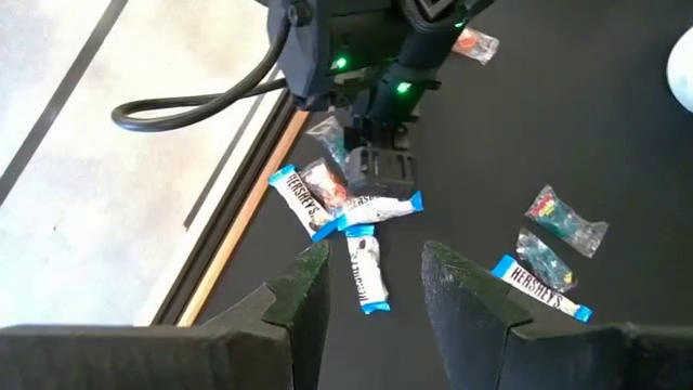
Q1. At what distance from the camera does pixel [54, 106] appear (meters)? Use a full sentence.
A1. Pixel [54, 106] appears at a camera distance of 1.488 meters.

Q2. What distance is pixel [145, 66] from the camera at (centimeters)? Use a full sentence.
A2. The camera is separated from pixel [145, 66] by 146.2 centimeters.

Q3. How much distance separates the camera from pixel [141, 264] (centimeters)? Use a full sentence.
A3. Pixel [141, 264] sits 133.7 centimeters from the camera.

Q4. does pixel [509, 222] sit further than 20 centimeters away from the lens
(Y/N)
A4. Y.

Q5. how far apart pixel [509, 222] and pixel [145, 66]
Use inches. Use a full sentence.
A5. The segment joining pixel [509, 222] and pixel [145, 66] has a length of 63.3 inches.

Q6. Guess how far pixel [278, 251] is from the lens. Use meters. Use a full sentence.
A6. The depth of pixel [278, 251] is 0.392 meters.

